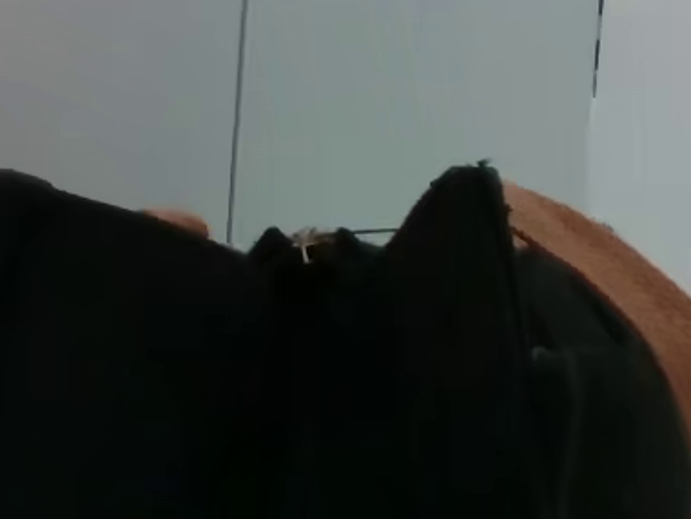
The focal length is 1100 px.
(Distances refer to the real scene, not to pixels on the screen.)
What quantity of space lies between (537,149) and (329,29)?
284mm

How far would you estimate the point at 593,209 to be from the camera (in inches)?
37.62

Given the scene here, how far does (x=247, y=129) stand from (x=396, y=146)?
15.3 cm

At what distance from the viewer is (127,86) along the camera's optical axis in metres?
0.551

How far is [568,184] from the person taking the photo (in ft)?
3.081

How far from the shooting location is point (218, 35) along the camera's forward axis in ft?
1.953

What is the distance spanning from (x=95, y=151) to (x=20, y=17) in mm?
76

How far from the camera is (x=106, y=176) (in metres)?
0.546

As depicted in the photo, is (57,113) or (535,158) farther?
(535,158)

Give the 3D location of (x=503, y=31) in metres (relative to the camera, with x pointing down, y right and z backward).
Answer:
(-0.171, 0.117, -0.839)

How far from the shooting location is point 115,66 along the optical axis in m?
0.544

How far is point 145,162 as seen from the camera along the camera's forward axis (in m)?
0.566

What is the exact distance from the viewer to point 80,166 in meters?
0.533

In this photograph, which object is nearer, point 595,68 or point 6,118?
point 6,118

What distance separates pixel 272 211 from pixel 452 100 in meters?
0.206

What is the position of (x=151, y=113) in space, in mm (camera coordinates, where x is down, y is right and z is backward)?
(-76, -100, -564)

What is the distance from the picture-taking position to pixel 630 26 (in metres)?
0.940

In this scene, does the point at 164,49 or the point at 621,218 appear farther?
the point at 621,218

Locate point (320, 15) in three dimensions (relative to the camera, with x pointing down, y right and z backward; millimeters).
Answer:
(-147, -15, -663)

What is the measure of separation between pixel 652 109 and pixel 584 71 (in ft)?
0.204
